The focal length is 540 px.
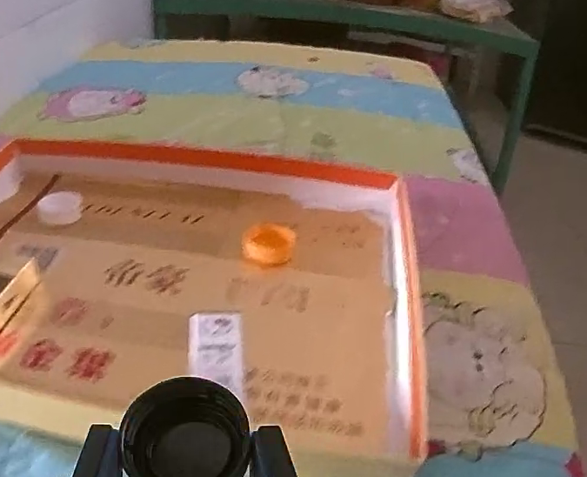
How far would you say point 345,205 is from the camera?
383 mm

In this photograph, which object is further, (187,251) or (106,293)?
(187,251)

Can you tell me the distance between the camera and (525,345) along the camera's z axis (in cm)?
29.5

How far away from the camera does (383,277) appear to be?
32.4cm

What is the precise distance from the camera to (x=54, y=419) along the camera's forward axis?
20.0 centimetres

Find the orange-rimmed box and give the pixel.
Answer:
(408, 263)

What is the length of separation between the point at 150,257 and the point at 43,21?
0.47 metres

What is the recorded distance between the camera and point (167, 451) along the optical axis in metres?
0.12

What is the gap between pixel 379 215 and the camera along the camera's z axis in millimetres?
378

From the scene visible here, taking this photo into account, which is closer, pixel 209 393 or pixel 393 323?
pixel 209 393

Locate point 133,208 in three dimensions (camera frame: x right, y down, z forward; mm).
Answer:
(-111, -22, 364)

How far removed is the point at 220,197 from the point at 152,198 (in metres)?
0.05

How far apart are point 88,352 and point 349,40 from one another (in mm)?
1729

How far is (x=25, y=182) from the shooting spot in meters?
0.39

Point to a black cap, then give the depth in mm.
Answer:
(187,442), 117 mm

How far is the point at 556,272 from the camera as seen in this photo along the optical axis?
1.29 metres

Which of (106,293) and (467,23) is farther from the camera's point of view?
(467,23)

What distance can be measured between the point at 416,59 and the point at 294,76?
117.1 cm

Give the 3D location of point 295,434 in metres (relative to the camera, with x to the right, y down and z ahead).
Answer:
(0.003, 0.088, 0.231)
